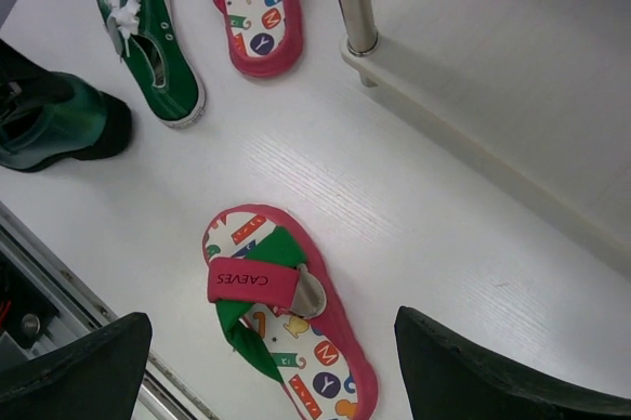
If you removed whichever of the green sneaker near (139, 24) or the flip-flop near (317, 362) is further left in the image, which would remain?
the flip-flop
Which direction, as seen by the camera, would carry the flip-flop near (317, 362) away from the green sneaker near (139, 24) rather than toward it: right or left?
right
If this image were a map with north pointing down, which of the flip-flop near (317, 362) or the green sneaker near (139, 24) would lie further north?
the flip-flop
